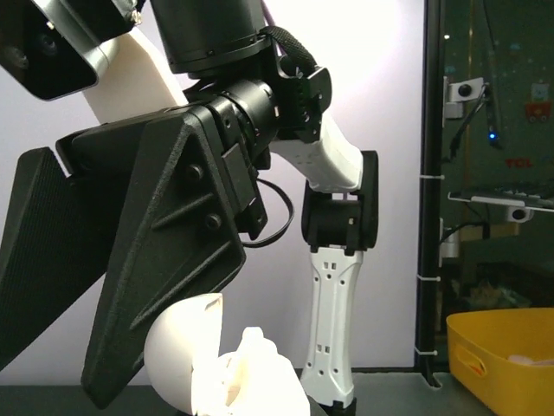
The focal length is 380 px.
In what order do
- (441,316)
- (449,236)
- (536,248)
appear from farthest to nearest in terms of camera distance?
1. (536,248)
2. (441,316)
3. (449,236)

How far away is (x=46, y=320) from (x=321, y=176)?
326 millimetres

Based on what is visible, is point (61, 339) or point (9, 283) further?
point (61, 339)

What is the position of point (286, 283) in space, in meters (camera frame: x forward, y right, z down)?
(0.802, 0.018, 0.161)

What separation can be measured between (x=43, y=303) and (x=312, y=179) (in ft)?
1.091

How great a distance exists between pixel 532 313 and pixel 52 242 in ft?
3.184

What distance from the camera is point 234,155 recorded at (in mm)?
152

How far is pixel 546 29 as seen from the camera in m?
2.308

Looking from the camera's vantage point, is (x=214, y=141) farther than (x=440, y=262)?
No

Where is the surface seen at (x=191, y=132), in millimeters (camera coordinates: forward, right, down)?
(131, -30, -27)

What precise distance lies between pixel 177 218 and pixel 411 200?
728 mm

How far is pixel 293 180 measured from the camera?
0.779 metres

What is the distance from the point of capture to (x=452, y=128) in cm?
75.1

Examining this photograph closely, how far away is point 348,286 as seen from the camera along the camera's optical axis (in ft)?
1.571

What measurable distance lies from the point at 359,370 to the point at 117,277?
0.815 meters

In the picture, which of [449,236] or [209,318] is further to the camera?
[449,236]

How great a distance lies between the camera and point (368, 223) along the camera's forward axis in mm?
477

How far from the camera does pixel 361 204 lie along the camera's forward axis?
483 millimetres

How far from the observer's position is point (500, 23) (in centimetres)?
229.8

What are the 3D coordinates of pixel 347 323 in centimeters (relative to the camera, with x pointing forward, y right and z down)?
(48.2, 8.8, 14.6)

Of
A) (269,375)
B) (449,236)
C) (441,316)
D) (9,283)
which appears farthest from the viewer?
(441,316)

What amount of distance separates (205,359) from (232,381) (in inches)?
0.43

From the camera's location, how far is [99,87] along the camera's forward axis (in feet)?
0.537
